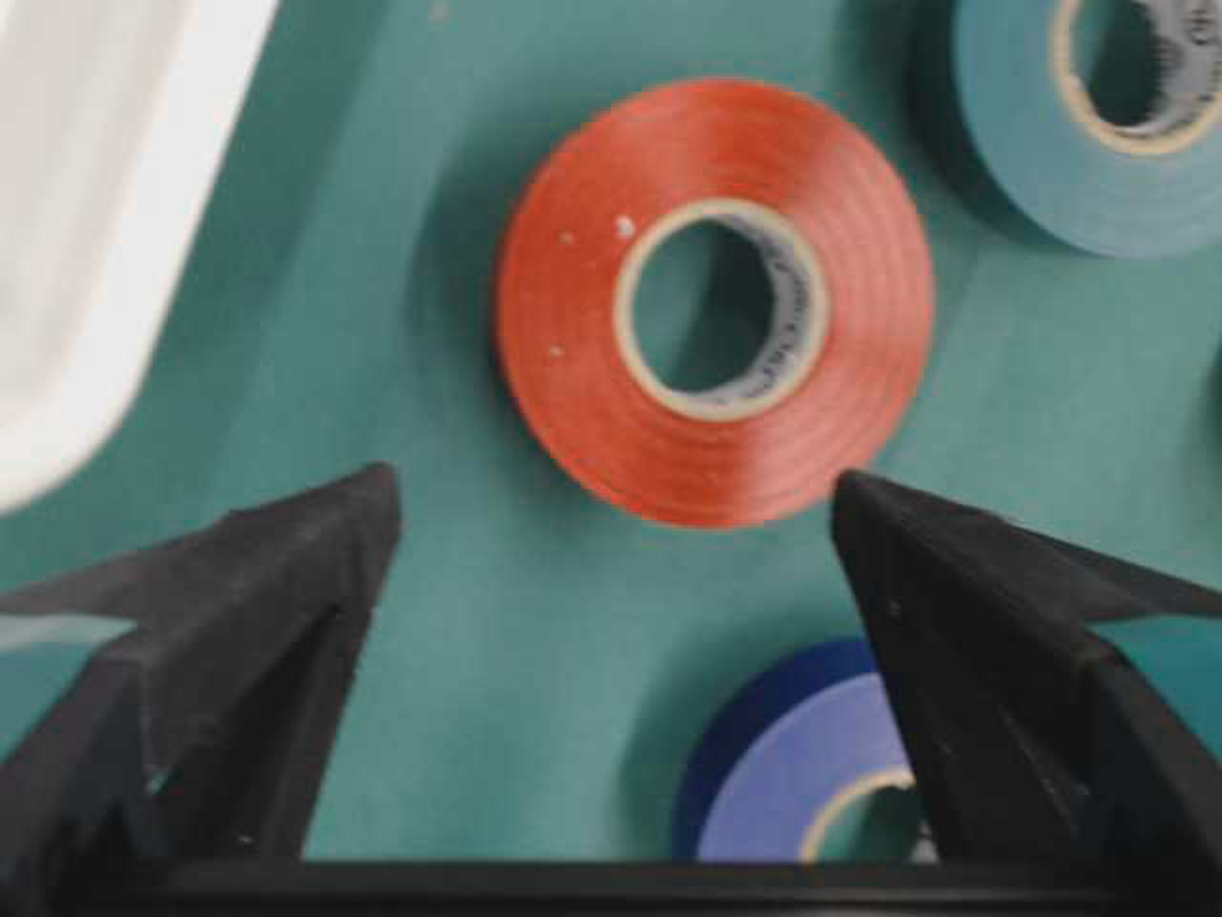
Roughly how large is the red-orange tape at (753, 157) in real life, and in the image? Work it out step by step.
Actual size ≈ 7.3 cm
Edge pixels: (715, 79), (715, 526)
Size in pixels = 526 - 79 = 447 px
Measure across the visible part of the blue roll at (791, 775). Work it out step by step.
Actual size ≈ 2.8 cm
Edge pixels: (732, 699), (830, 826)
Size in pixels = √((830 - 732)² + (826 - 699)²) = 160 px
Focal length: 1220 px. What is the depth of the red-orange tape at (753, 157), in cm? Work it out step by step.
Depth = focal length × actual size / size in pixels = 1220 × 7.3 / 447 = 19.9 cm
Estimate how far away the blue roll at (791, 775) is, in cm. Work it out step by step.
Depth = focal length × actual size / size in pixels = 1220 × 2.8 / 160 = 21.4 cm
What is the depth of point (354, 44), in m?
0.199
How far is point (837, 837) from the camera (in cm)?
23.8
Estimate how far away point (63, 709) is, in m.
0.083
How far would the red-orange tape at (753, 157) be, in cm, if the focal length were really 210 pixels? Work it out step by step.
Depth = focal length × actual size / size in pixels = 210 × 7.3 / 447 = 3.4 cm
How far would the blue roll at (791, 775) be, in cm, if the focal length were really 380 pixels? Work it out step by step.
Depth = focal length × actual size / size in pixels = 380 × 2.8 / 160 = 6.7 cm
